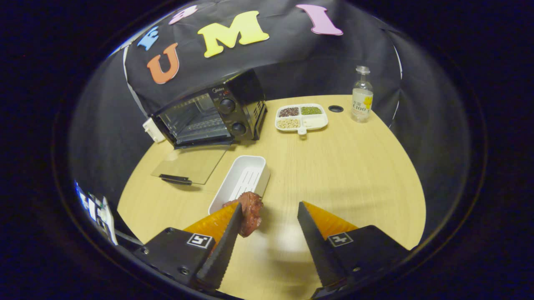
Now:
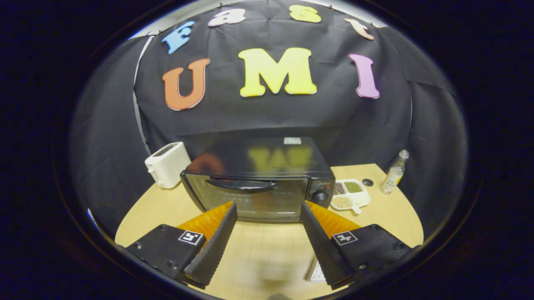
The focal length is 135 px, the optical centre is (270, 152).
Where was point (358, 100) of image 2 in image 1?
[315, 37]
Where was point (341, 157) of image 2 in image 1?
[312, 89]
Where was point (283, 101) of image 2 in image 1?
[240, 51]
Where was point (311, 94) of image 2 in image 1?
[265, 40]
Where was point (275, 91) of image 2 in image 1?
[231, 46]
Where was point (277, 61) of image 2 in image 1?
[228, 26]
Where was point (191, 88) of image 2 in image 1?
[169, 65]
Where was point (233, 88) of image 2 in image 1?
[198, 54]
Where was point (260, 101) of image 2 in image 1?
[222, 57]
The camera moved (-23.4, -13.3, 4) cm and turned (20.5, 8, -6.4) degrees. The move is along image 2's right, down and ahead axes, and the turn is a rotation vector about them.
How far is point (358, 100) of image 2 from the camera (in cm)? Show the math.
In image 1: (315, 37)
Lens distortion: too large to triangulate
Depth by eye ~ 52.7 cm
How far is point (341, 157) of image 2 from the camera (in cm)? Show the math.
In image 1: (312, 89)
Lens distortion: too large to triangulate
Depth by eye ~ 67.3 cm
